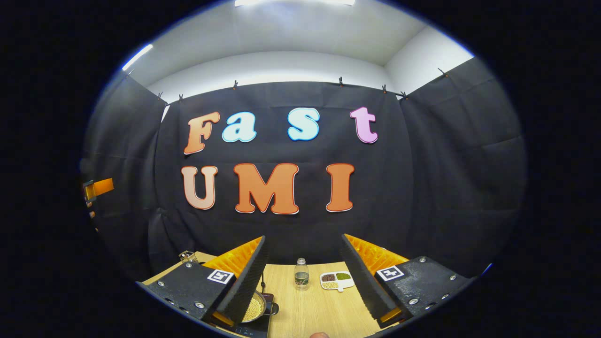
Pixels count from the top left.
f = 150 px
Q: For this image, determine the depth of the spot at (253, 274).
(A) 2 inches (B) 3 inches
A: B
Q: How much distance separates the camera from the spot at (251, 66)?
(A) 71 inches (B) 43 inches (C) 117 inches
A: B
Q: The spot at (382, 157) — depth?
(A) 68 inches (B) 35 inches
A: B
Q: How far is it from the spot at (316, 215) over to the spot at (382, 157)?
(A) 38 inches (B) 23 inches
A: B
